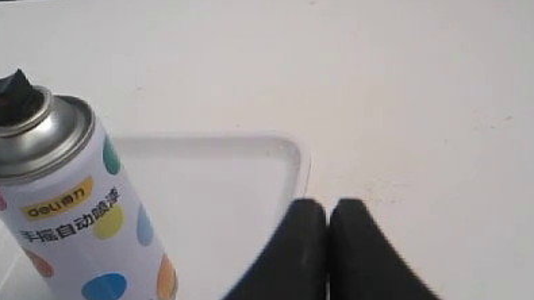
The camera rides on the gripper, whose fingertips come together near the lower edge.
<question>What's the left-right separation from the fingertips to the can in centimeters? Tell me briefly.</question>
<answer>12.1cm to the left, more or less.</answer>
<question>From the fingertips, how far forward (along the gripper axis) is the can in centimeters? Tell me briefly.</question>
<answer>16.8cm or so.</answer>
